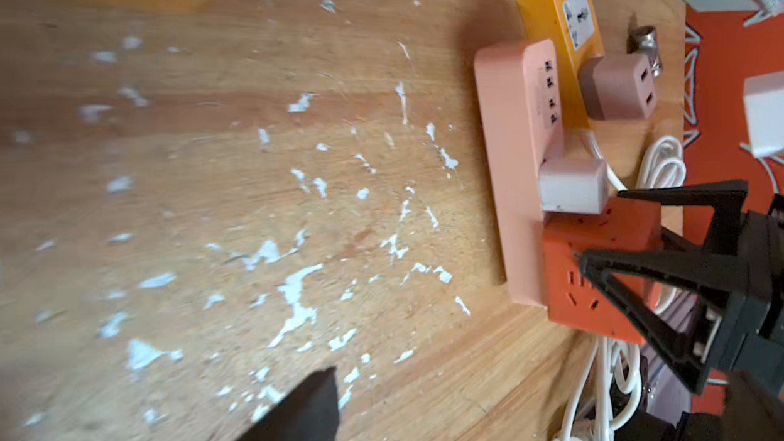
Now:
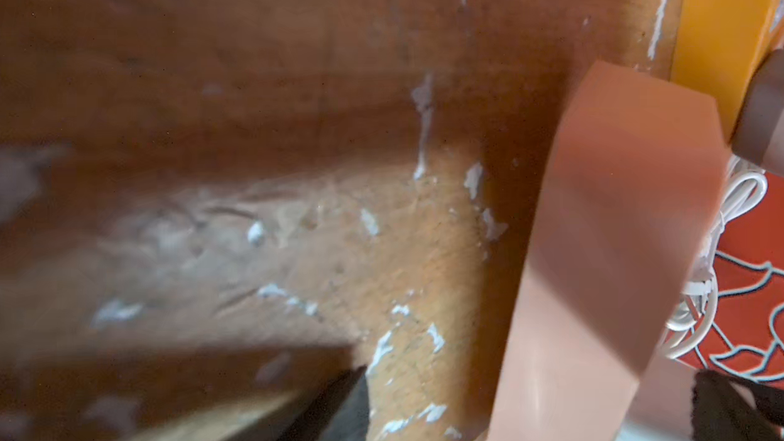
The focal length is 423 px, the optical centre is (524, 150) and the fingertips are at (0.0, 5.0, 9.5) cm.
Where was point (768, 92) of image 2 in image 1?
[587, 77]
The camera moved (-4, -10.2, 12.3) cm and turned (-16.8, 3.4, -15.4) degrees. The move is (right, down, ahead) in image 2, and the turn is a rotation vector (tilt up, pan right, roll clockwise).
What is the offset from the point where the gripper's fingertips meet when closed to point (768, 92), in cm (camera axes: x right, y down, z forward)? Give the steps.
Match in image 1: (587, 77)
Lens distortion: small
Corrected for the turn = (587, 77) rotated by (16.8, -3.4, 15.4) degrees = (602, -40)
Disparity in x = 602 − 768 = -166 px
Pixels from centre = 602 − 524 = 78 px
Depth = (focal length × move right − pixels from centre × move ahead) / disparity = (423 × (-4) − 78 × 12.3) / (-166) = (-1692 − 959.4) / (-166) = -2651.4 / (-166) = 16.0 cm
Right of the camera = (x − centre x) × depth / focal length = (768 − 524) × 16.0 / 423 = 9.2 cm
Down from the camera = (y − centre y) × depth / focal length = (92 − 150) × 16.0 / 423 = -2.2 cm
From the fingertips = (right, down, depth) − fingertips = (9.2, -2.2, 16.0) − (0.0, 5.0, 9.5) = (9.2, -7.2, 6.5) cm
Between the fingers? no
